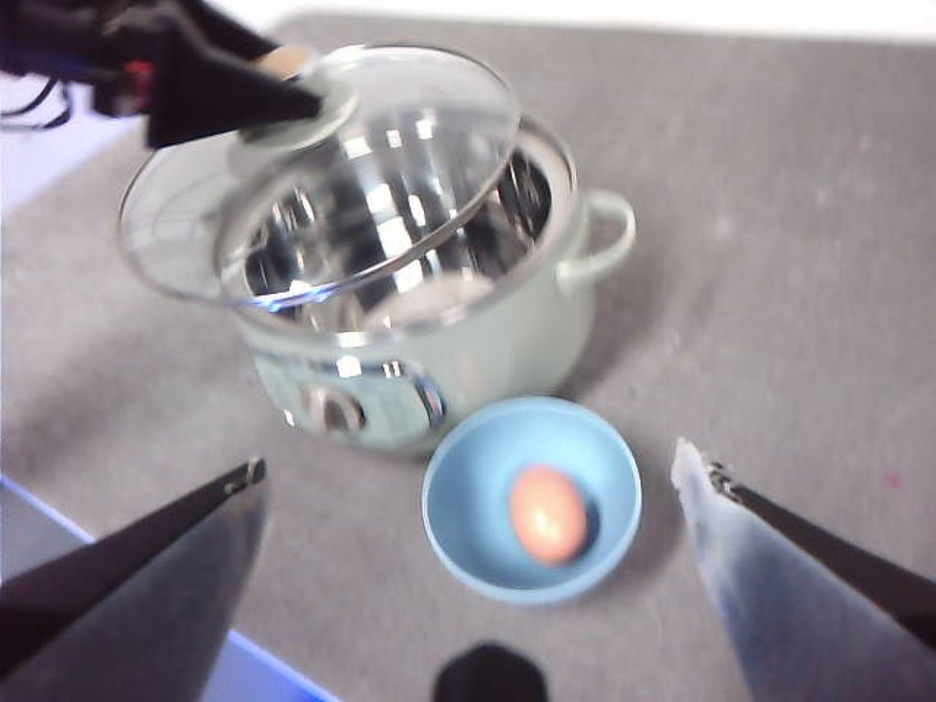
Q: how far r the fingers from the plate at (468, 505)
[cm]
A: Around 27.2 cm to the plate at (468, 505).
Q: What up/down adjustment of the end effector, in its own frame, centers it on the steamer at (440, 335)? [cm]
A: You'd move 4.9 cm down.
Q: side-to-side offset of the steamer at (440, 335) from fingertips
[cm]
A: 2.0 cm left.
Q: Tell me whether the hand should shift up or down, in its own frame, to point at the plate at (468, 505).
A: Move down.
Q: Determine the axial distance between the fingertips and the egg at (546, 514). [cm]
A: Something like 19.4 cm.
